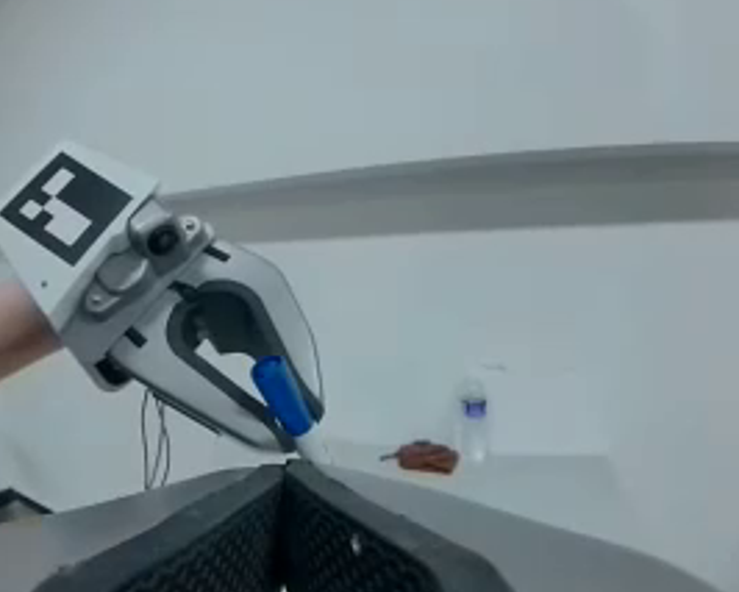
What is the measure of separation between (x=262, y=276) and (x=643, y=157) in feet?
3.180

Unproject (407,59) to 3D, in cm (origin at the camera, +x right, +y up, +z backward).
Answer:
(9.6, 49.7, -82.7)

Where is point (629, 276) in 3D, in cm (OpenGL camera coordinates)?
(57.9, 3.5, -90.3)

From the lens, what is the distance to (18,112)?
1.100 metres

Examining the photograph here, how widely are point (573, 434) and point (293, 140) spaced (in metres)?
0.946

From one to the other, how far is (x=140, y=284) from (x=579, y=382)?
990 millimetres

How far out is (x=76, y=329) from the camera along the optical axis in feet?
0.590

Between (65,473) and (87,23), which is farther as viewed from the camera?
(65,473)

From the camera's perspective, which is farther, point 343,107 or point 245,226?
point 245,226

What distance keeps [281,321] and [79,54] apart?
140.9cm

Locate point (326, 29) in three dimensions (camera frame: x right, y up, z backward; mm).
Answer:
(-75, 605, -846)

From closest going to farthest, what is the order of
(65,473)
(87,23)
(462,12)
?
1. (462,12)
2. (87,23)
3. (65,473)

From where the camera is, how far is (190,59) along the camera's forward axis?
3.031 ft

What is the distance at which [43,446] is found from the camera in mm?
1352

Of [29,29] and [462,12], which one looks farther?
[29,29]

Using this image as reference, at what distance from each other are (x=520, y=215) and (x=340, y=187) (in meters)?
0.422

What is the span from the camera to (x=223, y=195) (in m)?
1.025

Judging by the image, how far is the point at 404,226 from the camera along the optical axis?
0.985m

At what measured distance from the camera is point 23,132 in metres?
1.103

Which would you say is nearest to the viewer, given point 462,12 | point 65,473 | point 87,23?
point 462,12

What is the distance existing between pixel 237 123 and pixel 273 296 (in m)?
0.859

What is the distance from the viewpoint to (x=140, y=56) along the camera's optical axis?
3.136ft

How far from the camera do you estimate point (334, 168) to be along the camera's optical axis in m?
0.894
